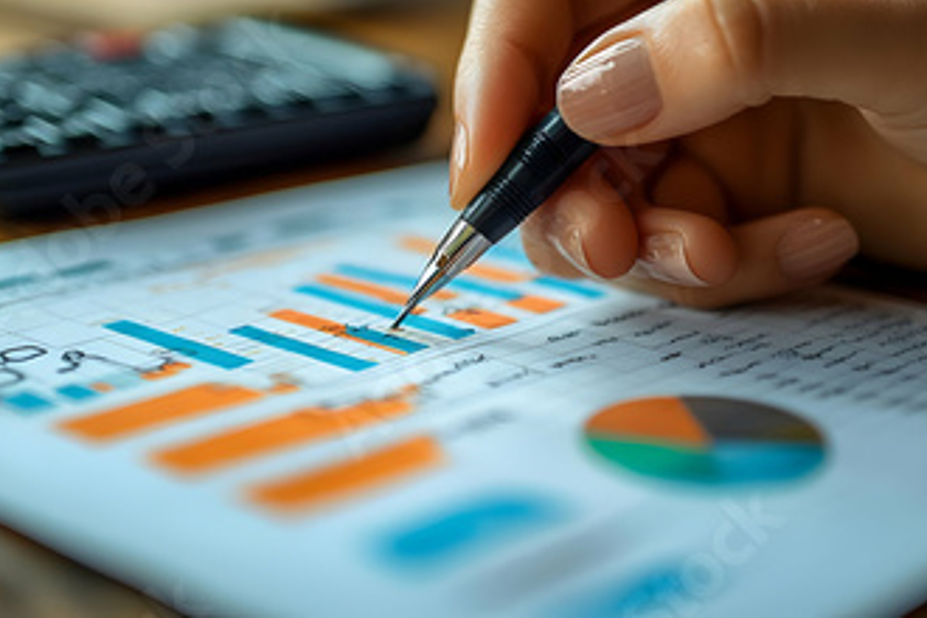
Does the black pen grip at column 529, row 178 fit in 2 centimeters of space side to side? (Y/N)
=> Y
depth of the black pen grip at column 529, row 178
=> about 34.2 centimeters
